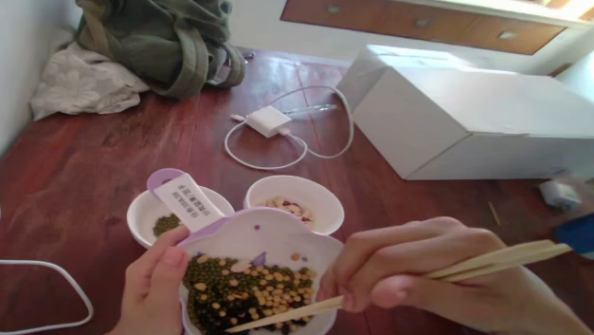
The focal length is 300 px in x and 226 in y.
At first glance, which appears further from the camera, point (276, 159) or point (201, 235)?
point (276, 159)

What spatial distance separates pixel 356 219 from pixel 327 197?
0.10 metres

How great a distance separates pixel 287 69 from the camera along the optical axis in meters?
0.82

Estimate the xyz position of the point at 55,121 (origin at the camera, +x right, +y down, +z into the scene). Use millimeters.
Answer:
(-384, -110, 419)

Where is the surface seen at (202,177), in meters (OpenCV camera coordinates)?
(-0.137, 0.016, 0.436)

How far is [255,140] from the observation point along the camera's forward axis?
1.805 feet

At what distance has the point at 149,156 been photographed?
42.3cm

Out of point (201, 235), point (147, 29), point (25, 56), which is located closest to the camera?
point (201, 235)

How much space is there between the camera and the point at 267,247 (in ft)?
0.84

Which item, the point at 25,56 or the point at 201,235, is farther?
the point at 25,56

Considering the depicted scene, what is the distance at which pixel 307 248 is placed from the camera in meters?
0.27

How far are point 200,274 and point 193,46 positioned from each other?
509 millimetres

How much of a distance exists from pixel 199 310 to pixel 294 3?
1911 millimetres

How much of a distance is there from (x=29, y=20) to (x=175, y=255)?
21.20 inches

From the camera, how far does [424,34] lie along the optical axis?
2.06 meters

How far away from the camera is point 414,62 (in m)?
0.69

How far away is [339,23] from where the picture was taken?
185.4cm

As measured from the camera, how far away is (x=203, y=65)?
53.3 centimetres

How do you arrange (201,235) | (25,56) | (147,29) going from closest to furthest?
(201,235)
(25,56)
(147,29)

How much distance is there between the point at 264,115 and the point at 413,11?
1.70 m

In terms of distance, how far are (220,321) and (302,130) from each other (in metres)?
0.47

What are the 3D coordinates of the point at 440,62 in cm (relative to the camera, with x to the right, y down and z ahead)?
(24.8, -25.3, 72.6)

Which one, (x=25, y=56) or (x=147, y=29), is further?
(x=147, y=29)
